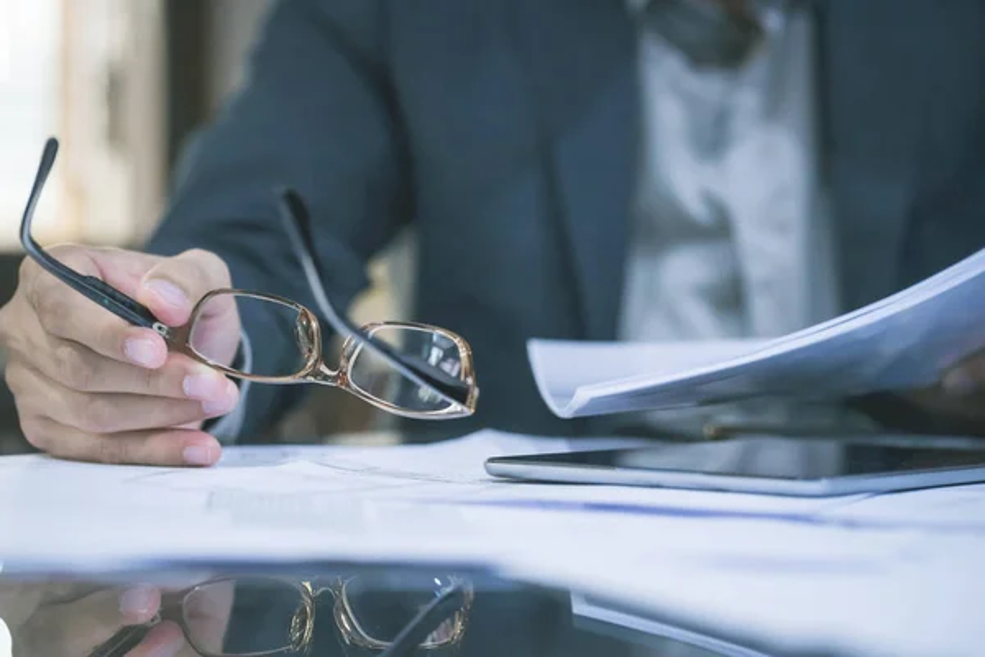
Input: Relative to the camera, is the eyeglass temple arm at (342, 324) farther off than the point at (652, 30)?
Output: no
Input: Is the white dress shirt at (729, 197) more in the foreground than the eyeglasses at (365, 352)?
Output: no
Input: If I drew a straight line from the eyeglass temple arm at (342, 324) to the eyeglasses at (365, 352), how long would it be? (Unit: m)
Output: It comes to 0.019 m.
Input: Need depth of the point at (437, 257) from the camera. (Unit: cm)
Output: Looks like 120.9 cm.
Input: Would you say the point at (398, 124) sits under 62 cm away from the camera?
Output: no
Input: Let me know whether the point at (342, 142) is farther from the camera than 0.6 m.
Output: yes
